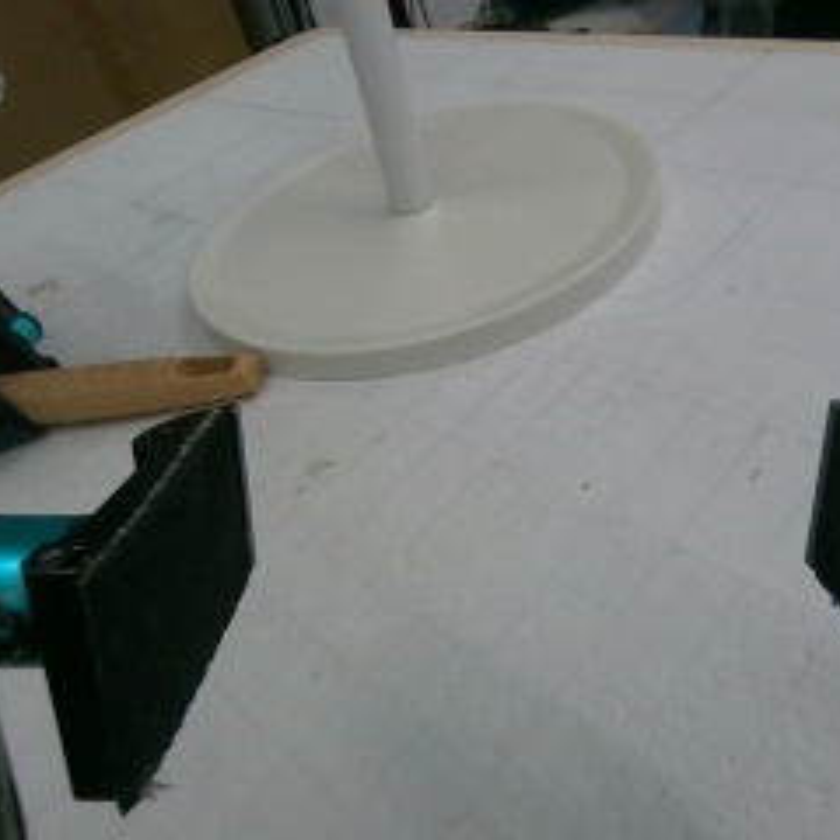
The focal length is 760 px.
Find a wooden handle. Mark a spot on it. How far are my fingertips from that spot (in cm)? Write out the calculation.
Where the fingertips would meet: pixel (510, 463), depth ≈ 11.2 cm
Wooden handle: pixel (99, 393), depth ≈ 27.1 cm
Ahead = object depth − fingertip depth = 27.1 − 11.2 = 15.9 cm
Right of the fingertips ≈ -13.4 cm
Down from the fingertips ≈ -1.6 cm
Straight-line distance = √(ahead² + right² + down²) = √(15.9² + (-13.4)² + (-1.6)²) = 20.9 cm
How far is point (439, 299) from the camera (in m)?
0.273
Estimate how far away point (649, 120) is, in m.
0.375
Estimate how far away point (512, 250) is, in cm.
28.8
